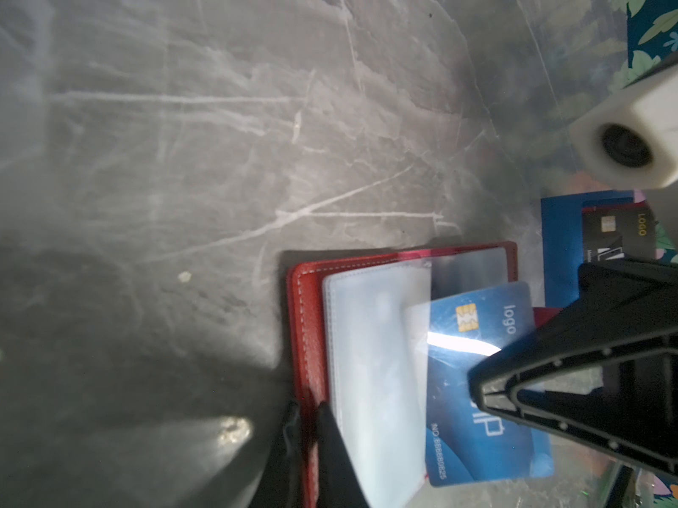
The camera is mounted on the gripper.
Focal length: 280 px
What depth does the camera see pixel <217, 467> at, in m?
0.078 metres
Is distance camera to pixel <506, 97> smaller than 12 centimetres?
no
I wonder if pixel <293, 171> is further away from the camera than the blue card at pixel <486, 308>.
no
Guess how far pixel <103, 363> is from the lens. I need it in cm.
6.2 centimetres
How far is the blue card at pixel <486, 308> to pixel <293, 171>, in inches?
3.8 inches
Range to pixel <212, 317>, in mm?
78 millimetres
